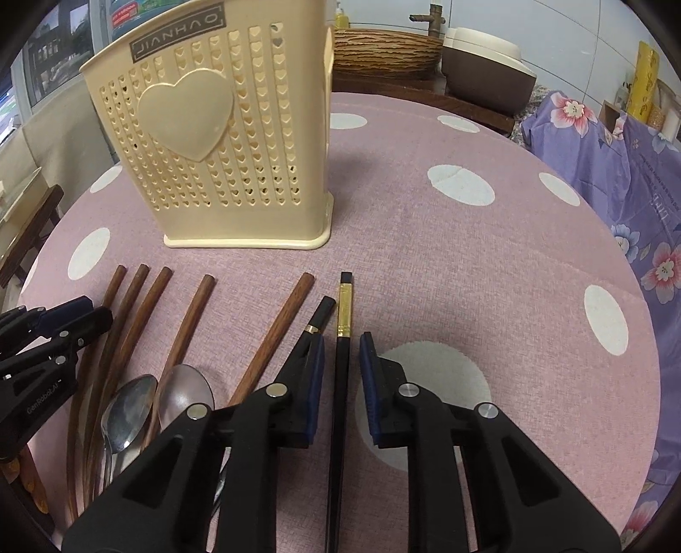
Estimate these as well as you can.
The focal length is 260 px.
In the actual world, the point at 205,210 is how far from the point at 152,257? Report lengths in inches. about 3 in
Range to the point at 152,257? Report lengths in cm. about 17 cm
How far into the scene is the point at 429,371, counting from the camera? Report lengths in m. about 0.12 m
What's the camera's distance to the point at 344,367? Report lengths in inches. about 5 in
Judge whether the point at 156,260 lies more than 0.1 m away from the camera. yes
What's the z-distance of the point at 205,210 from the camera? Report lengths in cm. about 15 cm
